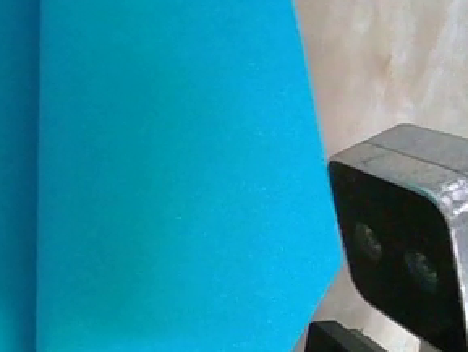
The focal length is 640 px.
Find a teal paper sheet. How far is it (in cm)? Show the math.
Position in the image: (188, 239)
Opposite edges: (41, 154), (321, 154)
Apparent size = 321 - 41 = 280 px
Real size ≈ 4.0 cm
Distance = focal length · real size / apparent size = 640 · 4.0 / 280 = 9.1 cm
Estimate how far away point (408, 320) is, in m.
0.145
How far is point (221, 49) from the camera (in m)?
0.087
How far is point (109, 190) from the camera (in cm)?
8.9
